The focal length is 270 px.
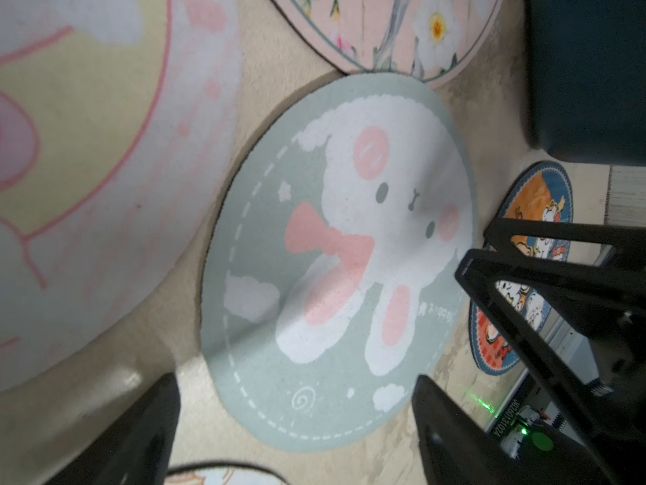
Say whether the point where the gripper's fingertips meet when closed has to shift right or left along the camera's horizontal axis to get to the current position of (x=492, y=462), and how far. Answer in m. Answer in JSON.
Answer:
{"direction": "right", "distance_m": 0.045}

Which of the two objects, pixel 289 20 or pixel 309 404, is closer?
pixel 289 20

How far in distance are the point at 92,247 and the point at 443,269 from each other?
0.567 feet

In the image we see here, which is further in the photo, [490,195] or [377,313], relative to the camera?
[490,195]

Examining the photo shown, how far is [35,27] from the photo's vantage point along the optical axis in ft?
0.182

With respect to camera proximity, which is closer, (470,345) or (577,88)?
(577,88)

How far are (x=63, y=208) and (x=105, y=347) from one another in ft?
0.131

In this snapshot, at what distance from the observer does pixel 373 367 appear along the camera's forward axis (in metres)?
0.154

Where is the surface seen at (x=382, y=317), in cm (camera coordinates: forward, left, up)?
(15.0, -3.1, -3.8)

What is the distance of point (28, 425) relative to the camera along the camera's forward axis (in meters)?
0.070

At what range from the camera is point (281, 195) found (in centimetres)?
10.0

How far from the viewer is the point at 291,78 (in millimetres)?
94

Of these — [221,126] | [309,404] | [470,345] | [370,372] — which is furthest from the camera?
[470,345]

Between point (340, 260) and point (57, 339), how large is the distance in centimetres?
9.9

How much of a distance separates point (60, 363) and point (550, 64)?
0.892 feet

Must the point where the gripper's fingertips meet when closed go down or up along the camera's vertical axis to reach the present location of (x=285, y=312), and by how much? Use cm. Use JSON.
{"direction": "up", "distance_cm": 2.1}

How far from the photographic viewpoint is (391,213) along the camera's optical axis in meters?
0.137

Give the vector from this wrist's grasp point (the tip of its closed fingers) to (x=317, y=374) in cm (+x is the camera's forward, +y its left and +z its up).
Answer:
(3.4, -0.4, -1.0)

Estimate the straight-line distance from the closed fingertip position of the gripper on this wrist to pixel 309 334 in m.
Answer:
0.028

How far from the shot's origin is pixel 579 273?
0.106 m

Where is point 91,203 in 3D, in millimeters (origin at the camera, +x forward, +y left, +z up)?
(68, 62, 10)

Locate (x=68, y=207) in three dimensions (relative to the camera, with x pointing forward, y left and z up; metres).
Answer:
(0.065, 0.066, 0.009)

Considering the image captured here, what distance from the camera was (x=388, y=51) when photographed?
0.377 ft

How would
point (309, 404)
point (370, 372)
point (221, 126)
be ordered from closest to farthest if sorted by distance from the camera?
1. point (221, 126)
2. point (309, 404)
3. point (370, 372)

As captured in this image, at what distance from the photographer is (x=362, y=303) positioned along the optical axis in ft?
0.455

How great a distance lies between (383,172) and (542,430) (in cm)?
30.5

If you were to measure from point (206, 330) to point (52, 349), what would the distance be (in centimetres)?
4.1
